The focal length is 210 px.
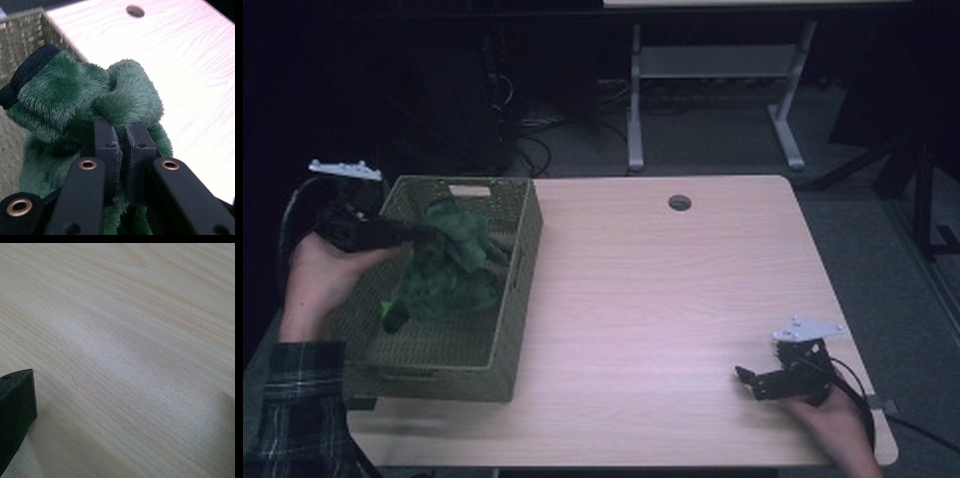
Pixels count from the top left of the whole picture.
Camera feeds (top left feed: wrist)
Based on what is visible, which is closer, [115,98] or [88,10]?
[115,98]

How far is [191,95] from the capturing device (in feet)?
1.484

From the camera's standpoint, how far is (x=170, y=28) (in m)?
0.549

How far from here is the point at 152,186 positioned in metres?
0.075

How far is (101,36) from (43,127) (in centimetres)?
39.3

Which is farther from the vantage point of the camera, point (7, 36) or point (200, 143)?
point (200, 143)

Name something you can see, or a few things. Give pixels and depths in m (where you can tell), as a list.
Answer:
- black ribbed cuff (25, 73)
- fuzzy dark-green plush cloth (85, 98): 0.120 m

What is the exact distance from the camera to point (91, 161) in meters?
0.072

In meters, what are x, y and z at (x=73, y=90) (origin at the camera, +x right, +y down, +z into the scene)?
(-0.026, -0.016, 0.123)

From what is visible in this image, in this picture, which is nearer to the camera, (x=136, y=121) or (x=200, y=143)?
(x=136, y=121)

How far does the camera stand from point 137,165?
8.1 centimetres

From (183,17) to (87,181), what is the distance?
628 millimetres

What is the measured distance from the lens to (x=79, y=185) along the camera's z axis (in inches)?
2.38

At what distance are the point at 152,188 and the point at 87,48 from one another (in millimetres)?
410

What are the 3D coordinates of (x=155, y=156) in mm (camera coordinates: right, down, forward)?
(14, 14, 81)

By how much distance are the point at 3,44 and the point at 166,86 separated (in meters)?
0.310

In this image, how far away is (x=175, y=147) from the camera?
0.381 meters

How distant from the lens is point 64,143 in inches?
4.93
